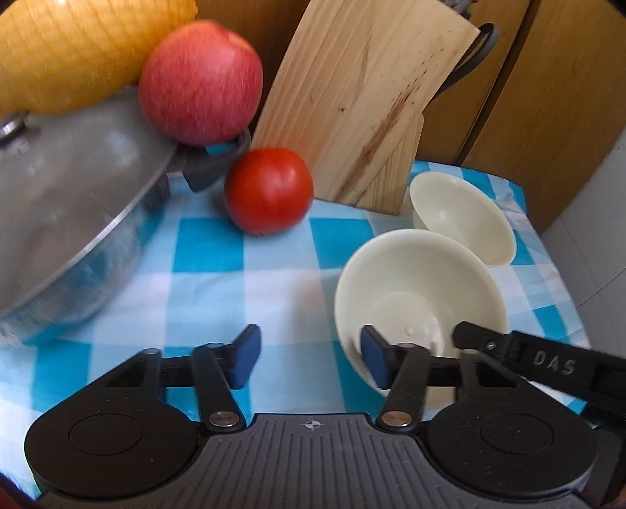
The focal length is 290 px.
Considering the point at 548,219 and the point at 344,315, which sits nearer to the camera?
the point at 344,315

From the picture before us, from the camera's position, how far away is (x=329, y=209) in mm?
260

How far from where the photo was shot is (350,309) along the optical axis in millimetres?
174

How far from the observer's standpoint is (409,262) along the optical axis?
7.71 inches

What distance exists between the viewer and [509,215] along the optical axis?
328mm

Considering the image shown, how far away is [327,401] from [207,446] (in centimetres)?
12.6

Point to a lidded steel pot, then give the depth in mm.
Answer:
(71,219), 169 mm

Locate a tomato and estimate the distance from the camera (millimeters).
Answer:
(270, 192), 193 millimeters

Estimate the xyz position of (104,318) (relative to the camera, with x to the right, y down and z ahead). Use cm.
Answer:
(-14.4, 3.7, 16.3)

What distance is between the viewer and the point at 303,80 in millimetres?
176

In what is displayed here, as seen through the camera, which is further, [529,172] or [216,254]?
[529,172]

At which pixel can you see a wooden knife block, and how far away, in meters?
(364, 98), 0.184 meters

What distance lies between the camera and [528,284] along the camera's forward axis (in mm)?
258

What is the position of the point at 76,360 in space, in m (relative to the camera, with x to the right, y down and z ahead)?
(-0.158, 0.064, 0.140)

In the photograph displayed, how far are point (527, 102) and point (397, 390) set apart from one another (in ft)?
1.299

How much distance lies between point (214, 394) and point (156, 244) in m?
0.174

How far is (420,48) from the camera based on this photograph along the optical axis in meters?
0.147

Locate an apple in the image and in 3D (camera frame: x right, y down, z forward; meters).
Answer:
(200,82), at (-0.058, -0.095, 0.123)

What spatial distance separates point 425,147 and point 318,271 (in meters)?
0.232

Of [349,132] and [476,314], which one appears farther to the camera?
[349,132]

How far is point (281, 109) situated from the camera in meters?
0.195
